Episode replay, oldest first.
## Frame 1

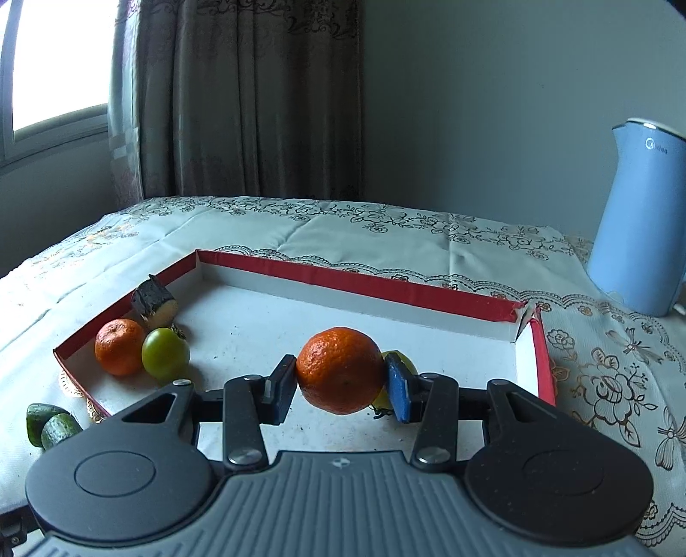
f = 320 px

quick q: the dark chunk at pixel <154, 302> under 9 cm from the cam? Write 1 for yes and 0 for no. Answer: 0
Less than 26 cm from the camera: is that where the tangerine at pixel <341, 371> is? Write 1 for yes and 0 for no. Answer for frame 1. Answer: 1
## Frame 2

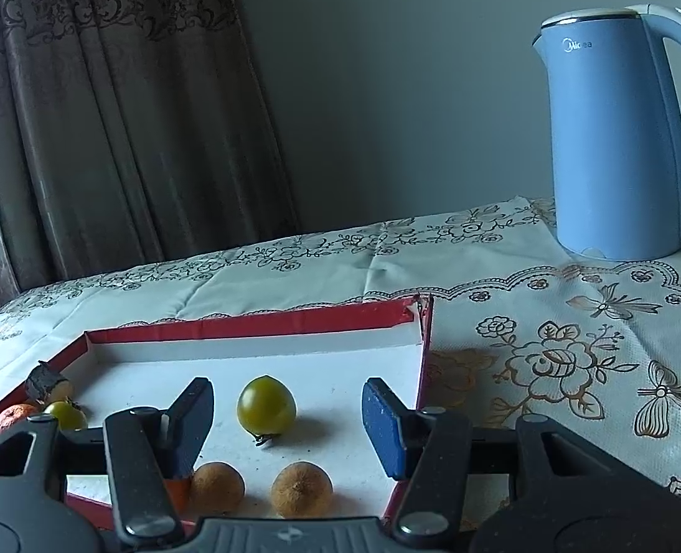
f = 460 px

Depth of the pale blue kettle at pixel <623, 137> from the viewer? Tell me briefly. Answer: That's 34.6 cm.
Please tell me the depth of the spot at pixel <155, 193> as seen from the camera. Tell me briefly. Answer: It's roughly 102.7 cm from the lens.
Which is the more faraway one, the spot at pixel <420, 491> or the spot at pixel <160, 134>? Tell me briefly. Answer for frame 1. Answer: That's the spot at pixel <160, 134>.
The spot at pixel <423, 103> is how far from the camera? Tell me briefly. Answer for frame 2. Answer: Depth: 110.0 cm.
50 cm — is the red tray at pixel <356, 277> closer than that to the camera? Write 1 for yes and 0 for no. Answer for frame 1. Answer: 1
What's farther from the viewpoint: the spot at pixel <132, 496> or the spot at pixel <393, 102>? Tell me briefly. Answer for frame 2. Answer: The more distant is the spot at pixel <393, 102>.
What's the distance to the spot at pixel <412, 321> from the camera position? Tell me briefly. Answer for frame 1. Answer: That's 25.0 cm.
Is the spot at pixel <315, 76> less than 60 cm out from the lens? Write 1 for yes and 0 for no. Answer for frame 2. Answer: 0
